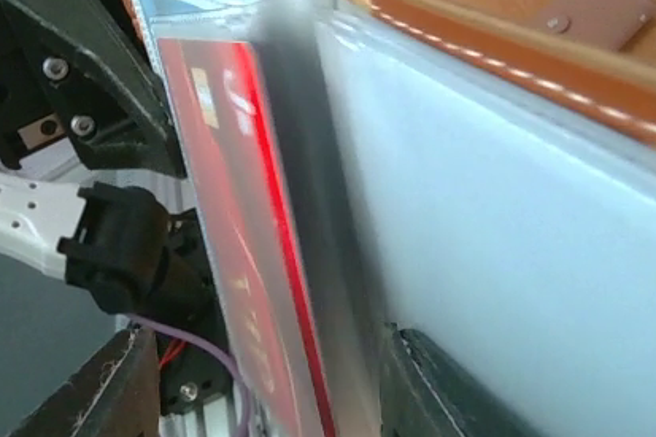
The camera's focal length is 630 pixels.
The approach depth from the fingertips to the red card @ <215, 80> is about 1 inch.
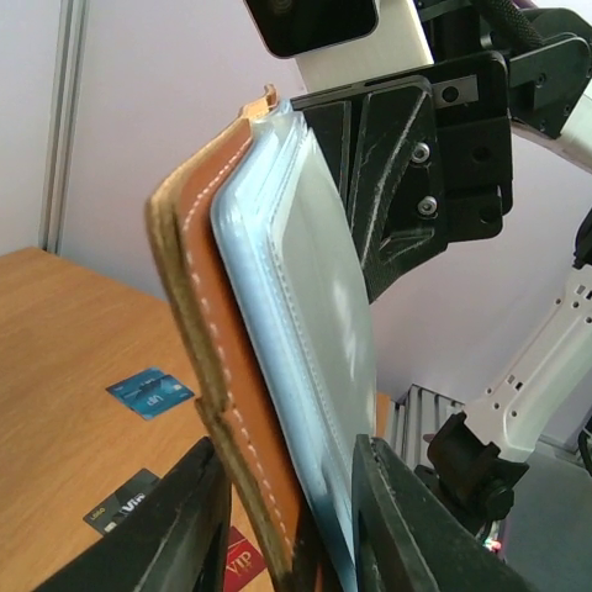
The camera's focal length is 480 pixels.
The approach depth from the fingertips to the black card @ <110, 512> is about 10 inches.
